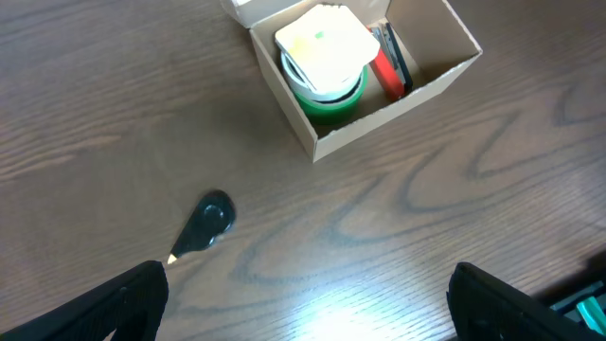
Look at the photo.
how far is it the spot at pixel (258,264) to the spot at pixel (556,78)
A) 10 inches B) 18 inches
B
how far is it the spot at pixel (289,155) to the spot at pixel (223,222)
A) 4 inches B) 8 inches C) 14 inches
A
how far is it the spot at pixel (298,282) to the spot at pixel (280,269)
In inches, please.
1 inch.
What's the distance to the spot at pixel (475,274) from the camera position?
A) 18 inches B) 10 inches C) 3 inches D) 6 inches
C
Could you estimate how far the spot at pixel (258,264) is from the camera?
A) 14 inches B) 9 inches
A
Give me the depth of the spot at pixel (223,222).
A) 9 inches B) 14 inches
B
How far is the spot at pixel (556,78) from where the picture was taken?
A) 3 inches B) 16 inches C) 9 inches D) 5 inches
B
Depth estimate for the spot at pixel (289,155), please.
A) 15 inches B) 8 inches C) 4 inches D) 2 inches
A
